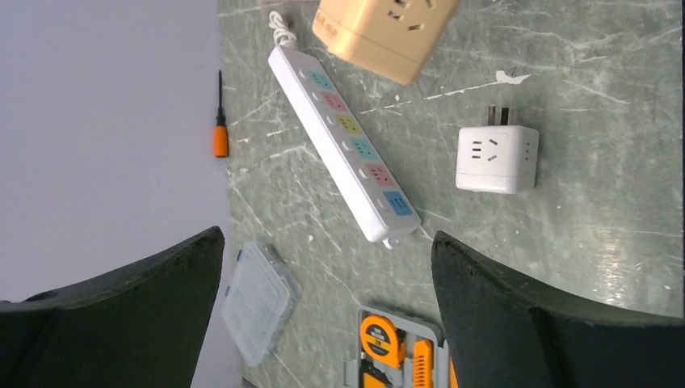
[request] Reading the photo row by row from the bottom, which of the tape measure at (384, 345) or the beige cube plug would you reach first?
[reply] the tape measure
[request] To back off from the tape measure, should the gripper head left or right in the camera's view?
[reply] left
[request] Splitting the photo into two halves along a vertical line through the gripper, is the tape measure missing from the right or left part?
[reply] left
